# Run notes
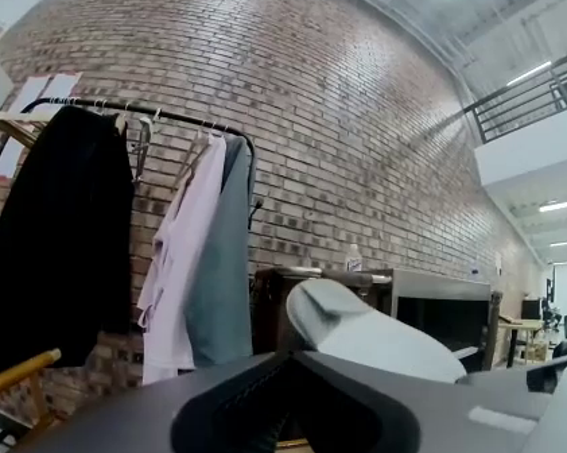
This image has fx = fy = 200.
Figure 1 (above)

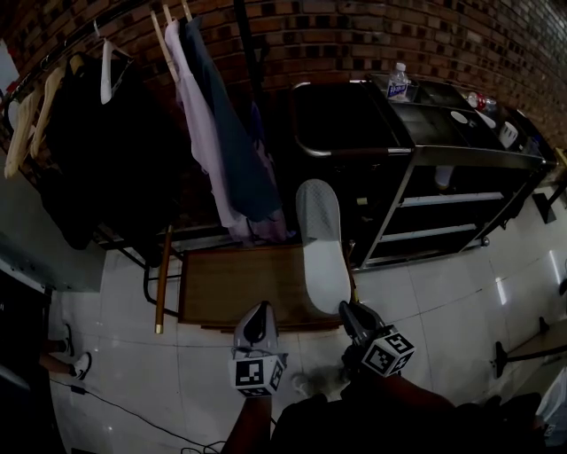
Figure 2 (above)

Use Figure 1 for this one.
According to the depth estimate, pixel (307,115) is 114.2 centimetres from the camera.
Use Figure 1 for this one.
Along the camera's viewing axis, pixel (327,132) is 116.8 centimetres out.
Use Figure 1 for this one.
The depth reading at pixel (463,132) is 230.1 centimetres.
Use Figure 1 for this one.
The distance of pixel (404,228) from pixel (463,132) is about 253.7 centimetres.
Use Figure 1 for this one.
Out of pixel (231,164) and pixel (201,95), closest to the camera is pixel (231,164).
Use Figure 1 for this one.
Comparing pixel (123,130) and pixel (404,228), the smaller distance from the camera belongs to pixel (123,130).
